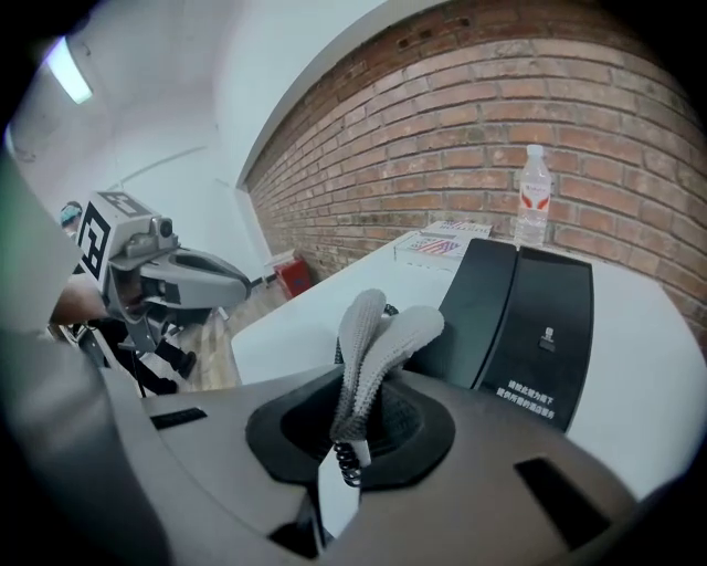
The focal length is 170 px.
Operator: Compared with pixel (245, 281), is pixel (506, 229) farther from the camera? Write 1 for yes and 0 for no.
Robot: 1
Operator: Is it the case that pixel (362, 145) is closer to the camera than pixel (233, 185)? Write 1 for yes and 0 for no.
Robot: 1
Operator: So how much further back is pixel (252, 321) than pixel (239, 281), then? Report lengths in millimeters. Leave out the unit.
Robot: 1499
